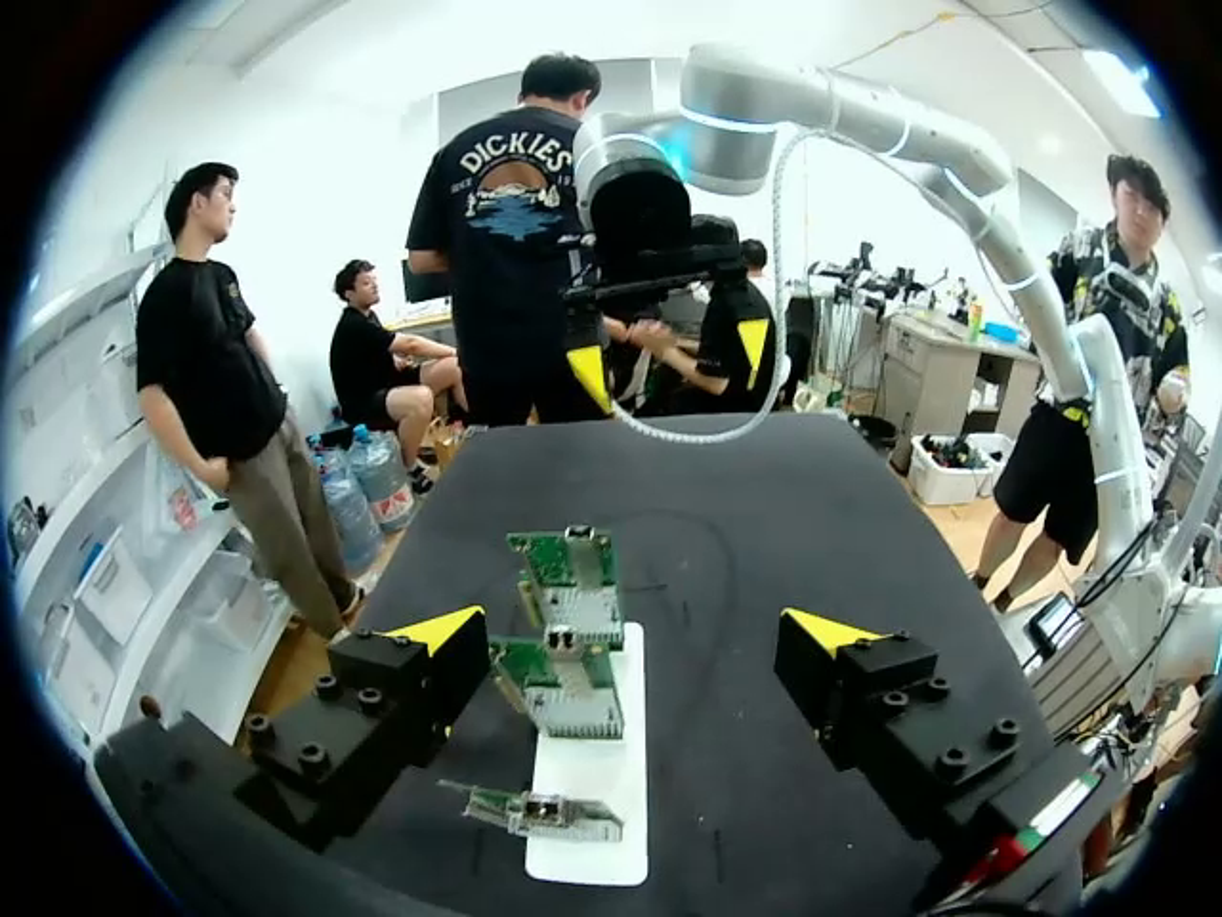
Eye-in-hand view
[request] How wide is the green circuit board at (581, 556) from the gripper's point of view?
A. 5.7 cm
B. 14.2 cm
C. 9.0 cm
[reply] A
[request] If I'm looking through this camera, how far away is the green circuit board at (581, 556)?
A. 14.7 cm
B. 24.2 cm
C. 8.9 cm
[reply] B
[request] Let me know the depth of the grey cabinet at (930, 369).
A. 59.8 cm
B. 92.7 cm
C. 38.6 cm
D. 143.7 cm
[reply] D
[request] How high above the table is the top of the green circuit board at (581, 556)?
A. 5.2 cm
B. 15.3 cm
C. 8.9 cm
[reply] B
